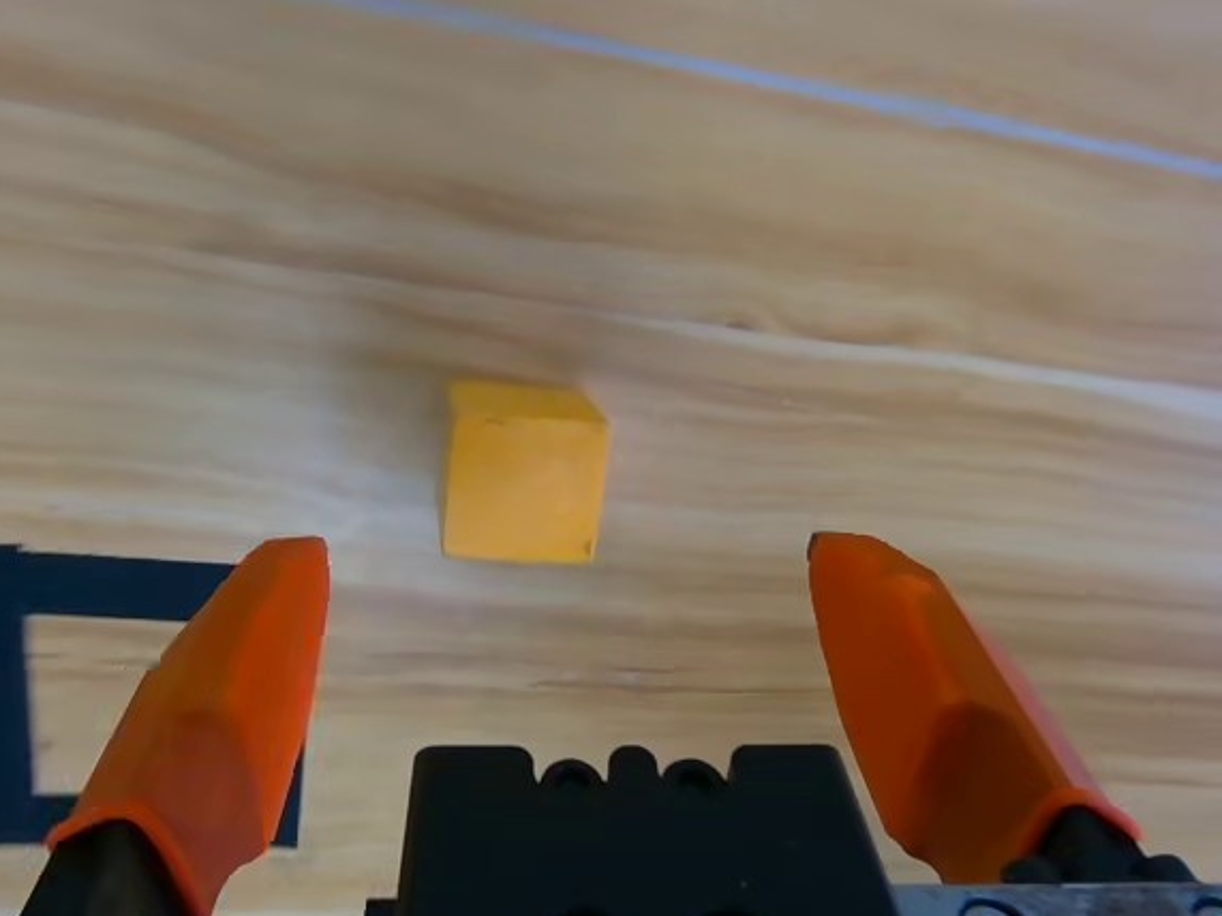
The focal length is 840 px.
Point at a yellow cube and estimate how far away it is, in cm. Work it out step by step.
Position in the image: (529, 446)
Opposite edges: (448, 468), (604, 477)
Apparent span = sqrt((604 - 448)^2 + (477 - 468)^2) = 156 px
Actual span ≈ 4.0 cm
Distance from the camera = focal length * actual span / apparent span = 840 * 4.0 / 156 = 21.5 cm
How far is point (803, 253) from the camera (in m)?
0.243
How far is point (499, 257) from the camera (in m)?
0.231
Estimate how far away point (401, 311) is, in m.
0.232
